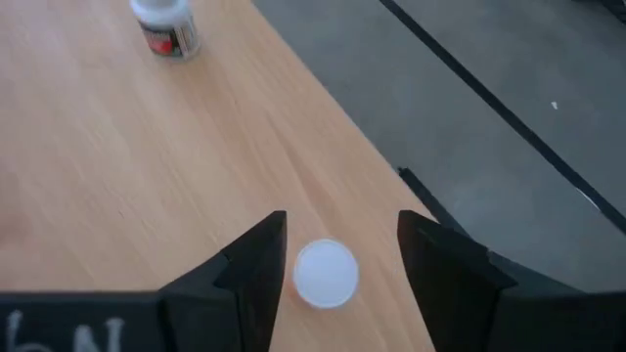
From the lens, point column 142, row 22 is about 0.7 ft away.
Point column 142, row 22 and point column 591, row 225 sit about 5.0 ft from each other.
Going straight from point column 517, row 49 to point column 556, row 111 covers 1.2 ft.
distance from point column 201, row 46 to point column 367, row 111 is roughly 3.5 ft
